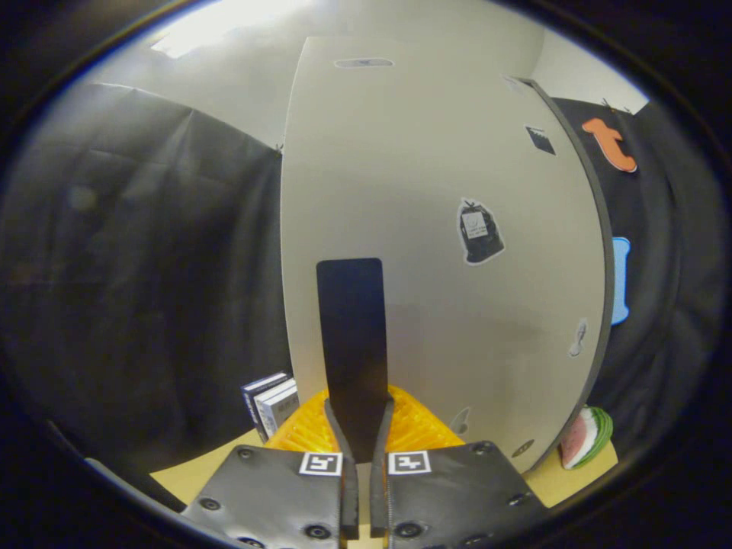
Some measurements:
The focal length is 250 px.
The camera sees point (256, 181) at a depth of 0.884 metres.
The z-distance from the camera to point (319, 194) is 0.145 metres.
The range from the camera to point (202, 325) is 0.673 metres.
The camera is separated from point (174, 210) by 0.582 metres.
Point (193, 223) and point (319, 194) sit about 0.745 metres from each other.
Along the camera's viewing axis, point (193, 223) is 0.653 metres out.
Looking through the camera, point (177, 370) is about 0.560 metres away.
